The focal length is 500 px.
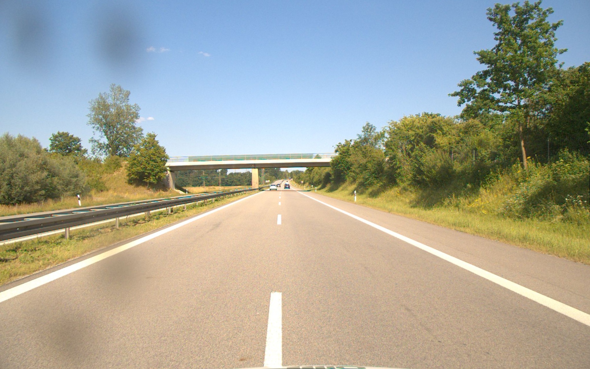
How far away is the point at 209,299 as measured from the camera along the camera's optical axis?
6553mm

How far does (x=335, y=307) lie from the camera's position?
6182 millimetres

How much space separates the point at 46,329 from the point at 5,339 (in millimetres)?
433

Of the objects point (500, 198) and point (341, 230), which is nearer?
point (341, 230)

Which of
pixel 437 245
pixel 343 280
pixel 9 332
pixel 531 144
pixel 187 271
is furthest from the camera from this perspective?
pixel 531 144

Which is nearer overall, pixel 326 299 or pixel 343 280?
pixel 326 299

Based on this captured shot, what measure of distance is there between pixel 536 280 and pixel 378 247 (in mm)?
4562

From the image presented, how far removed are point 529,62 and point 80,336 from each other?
2390 cm

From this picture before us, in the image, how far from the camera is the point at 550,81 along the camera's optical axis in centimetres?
2483

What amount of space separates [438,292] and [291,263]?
3255mm

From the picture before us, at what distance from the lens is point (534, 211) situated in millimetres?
20293

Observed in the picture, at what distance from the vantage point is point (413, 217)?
2329 cm

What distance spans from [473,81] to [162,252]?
19940 mm

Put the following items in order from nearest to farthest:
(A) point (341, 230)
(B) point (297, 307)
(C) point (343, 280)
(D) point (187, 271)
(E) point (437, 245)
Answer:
(B) point (297, 307) < (C) point (343, 280) < (D) point (187, 271) < (E) point (437, 245) < (A) point (341, 230)

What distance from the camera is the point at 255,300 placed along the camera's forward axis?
21.4 feet

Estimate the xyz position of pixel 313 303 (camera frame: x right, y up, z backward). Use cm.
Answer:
(18, -149, -638)

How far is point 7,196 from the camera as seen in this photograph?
177 feet

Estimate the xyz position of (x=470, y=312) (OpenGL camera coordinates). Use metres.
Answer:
(2.05, -1.50, -5.97)

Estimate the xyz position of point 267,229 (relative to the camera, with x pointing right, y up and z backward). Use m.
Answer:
(-1.07, -1.53, -16.64)

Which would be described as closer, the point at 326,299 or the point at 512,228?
the point at 326,299

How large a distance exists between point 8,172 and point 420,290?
5684 cm

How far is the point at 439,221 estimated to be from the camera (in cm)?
2035

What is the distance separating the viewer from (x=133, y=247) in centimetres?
1187
